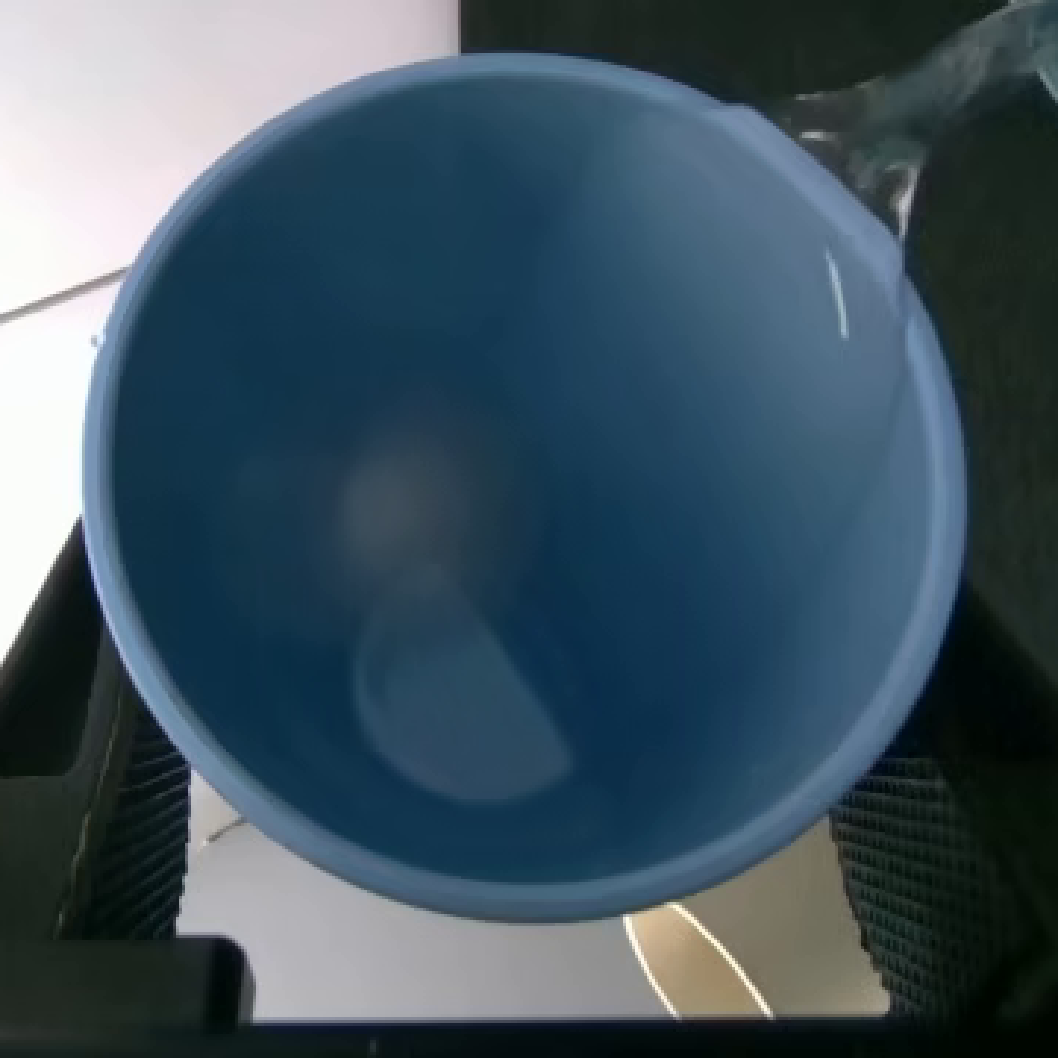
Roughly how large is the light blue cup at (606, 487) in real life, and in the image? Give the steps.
True size ≈ 6.9 cm
Edge pixels: (86, 487), (962, 487)
Size in pixels = 962 − 86 = 876 px
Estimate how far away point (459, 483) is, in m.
0.131
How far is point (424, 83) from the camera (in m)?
0.086
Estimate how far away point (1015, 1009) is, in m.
0.069
